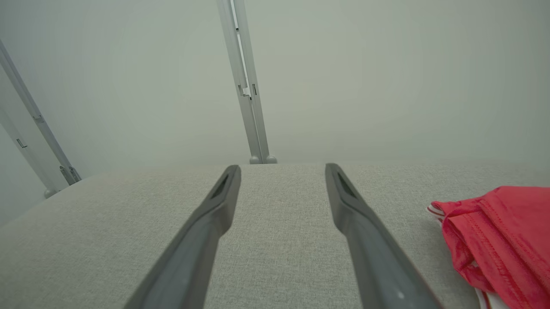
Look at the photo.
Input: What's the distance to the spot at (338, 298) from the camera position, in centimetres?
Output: Approximately 20.1 cm.
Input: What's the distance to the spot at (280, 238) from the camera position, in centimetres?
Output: Approximately 27.4 cm.
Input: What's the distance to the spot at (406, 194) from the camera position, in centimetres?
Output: Approximately 31.9 cm.
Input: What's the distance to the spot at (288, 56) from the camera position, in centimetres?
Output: Approximately 64.1 cm.
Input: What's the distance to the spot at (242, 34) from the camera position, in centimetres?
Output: Approximately 64.1 cm.
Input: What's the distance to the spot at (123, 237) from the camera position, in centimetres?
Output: Approximately 31.8 cm.
